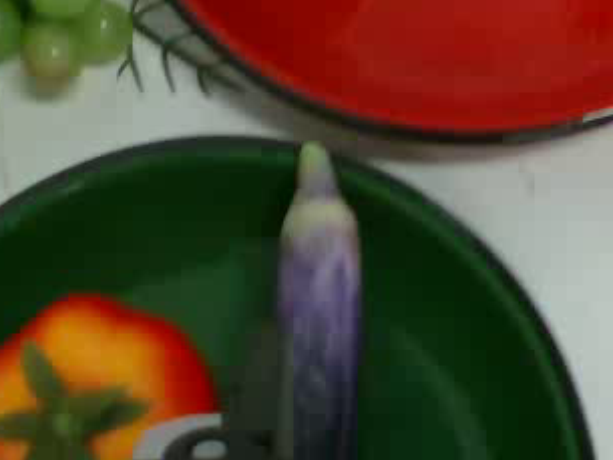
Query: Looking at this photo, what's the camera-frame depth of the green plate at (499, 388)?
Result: 36.1 cm
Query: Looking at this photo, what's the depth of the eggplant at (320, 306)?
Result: 34.2 cm
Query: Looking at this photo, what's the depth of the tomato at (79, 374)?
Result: 33.1 cm
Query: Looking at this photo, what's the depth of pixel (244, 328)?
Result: 37.9 cm
